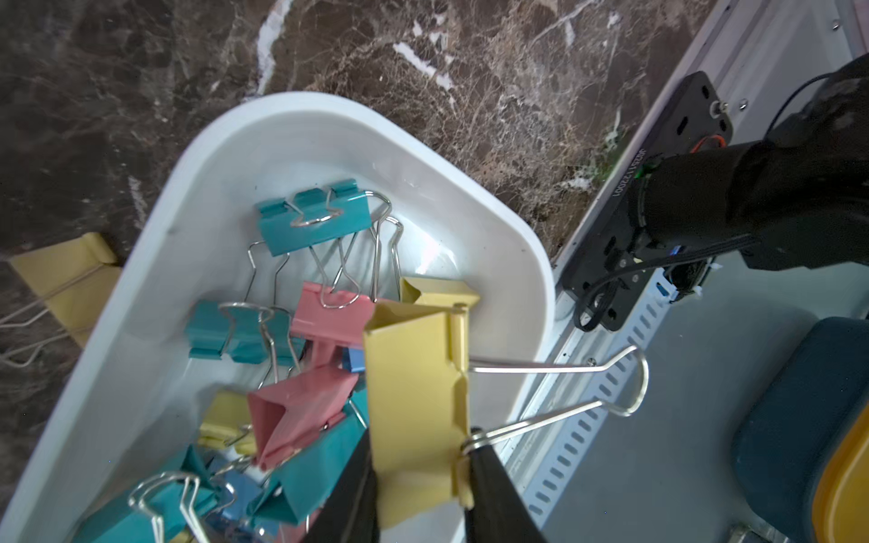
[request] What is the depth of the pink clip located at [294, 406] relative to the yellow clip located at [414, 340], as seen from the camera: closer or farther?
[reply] farther
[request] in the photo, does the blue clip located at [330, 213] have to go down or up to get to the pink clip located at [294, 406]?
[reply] down
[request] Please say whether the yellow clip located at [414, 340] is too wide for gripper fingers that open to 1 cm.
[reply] yes
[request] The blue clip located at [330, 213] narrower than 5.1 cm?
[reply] yes
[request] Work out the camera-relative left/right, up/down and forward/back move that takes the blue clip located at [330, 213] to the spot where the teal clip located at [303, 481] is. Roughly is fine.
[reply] left by 0 cm, down by 10 cm, back by 3 cm
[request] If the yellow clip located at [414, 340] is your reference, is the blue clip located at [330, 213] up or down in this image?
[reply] up
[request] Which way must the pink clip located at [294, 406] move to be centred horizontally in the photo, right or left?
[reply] right
